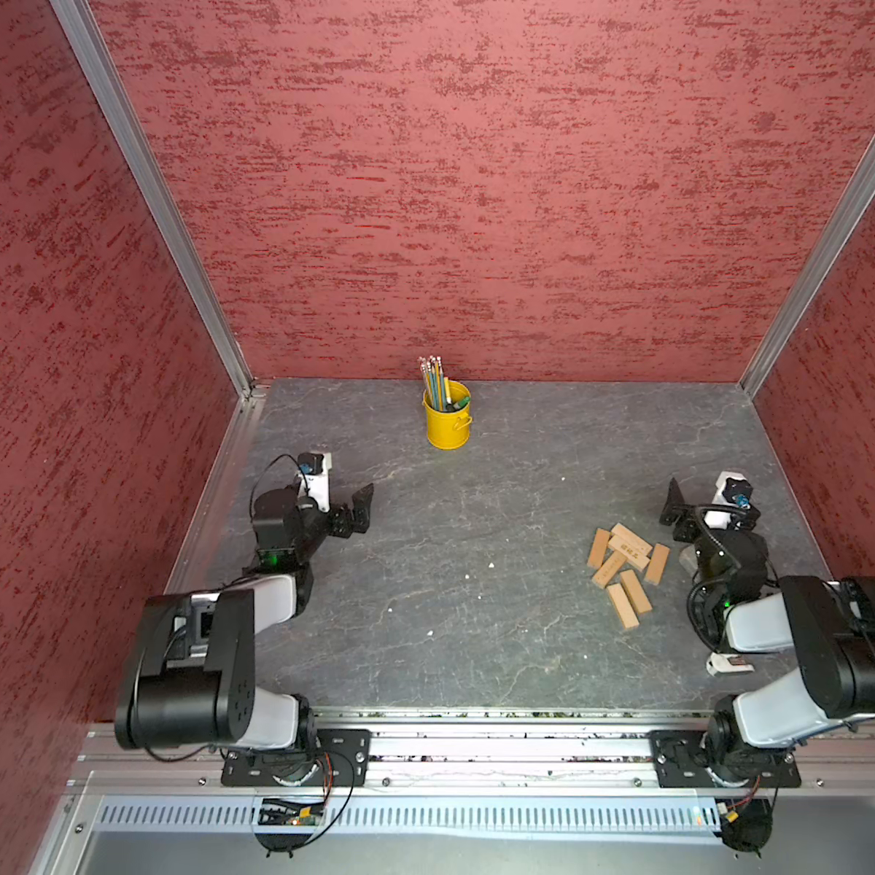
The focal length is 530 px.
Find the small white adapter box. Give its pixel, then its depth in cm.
(717, 663), 82.3 cm
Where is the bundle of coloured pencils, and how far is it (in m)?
(440, 391), 1.053 m
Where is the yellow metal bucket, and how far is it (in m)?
(448, 429), 1.060 m
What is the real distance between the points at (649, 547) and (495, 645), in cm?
33.1
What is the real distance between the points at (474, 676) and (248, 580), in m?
0.402
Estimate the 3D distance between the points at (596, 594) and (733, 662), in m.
0.229
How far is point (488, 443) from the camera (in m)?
1.137
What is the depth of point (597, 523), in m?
1.011
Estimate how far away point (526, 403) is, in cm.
120.7
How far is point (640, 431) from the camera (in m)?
1.161
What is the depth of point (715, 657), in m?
0.831
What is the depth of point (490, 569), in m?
0.950
